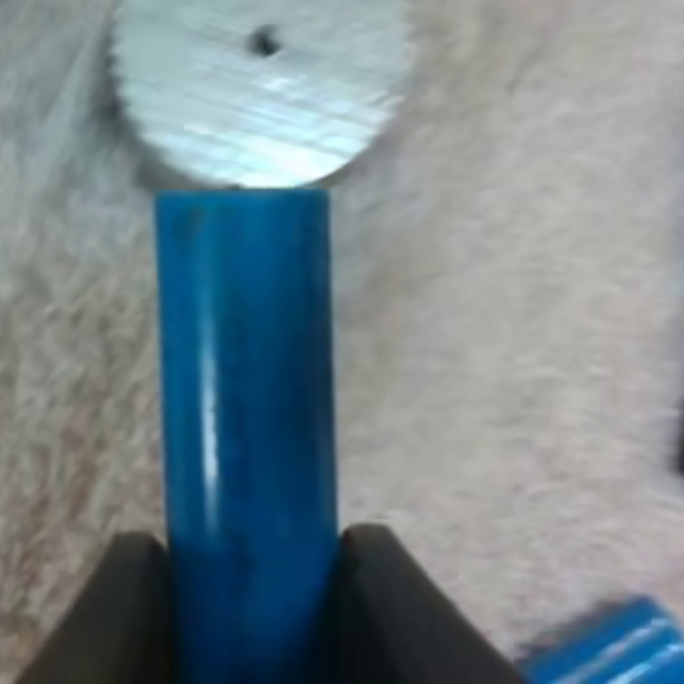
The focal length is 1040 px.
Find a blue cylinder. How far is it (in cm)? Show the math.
Position in the image: (243, 255)
Opposite edges: (164, 440), (332, 435)
Apparent size = sqrt((332 - 164)**2 + (440 - 435)**2) = 168 px
True size ~ 1.5 cm
Depth = focal length * true size / apparent size = 1040 * 1.5 / 168 = 9.3 cm
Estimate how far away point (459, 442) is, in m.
0.20
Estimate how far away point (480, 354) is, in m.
0.20
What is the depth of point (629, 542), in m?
0.20
